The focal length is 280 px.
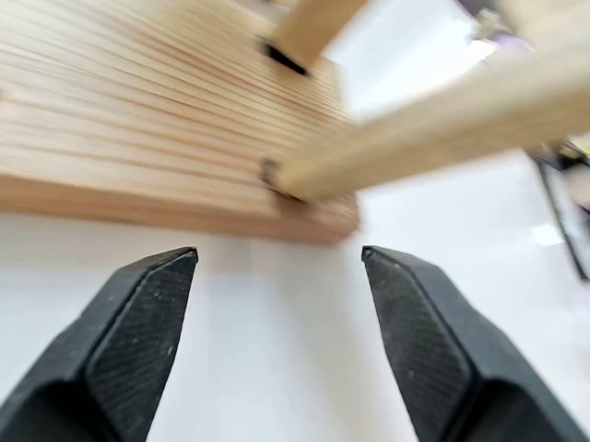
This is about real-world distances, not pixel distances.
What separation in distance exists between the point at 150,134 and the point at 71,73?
0.104 feet

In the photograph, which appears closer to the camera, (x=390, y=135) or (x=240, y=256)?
(x=390, y=135)

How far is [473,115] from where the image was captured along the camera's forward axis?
0.075m

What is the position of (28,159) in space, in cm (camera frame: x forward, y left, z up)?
(8.3, 7.9, 2.3)

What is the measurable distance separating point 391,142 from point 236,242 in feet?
0.276

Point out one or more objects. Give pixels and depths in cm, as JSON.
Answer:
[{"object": "leg", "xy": [415, 120], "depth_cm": 8.5}]

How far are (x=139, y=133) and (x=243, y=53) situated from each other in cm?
8.1

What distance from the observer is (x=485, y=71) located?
73 mm

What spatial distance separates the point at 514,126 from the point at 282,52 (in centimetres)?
13.5

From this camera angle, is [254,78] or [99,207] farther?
[254,78]

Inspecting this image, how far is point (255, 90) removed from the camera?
0.482 feet

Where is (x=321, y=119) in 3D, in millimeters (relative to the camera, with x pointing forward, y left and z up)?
(172, -19, 73)

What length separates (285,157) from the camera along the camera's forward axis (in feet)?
0.425

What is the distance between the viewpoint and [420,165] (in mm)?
93

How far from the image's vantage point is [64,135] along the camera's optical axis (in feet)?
0.297

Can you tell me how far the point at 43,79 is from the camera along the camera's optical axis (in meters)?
0.092

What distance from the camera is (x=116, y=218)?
4.31 inches

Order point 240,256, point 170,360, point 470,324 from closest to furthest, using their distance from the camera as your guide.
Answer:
1. point 470,324
2. point 170,360
3. point 240,256
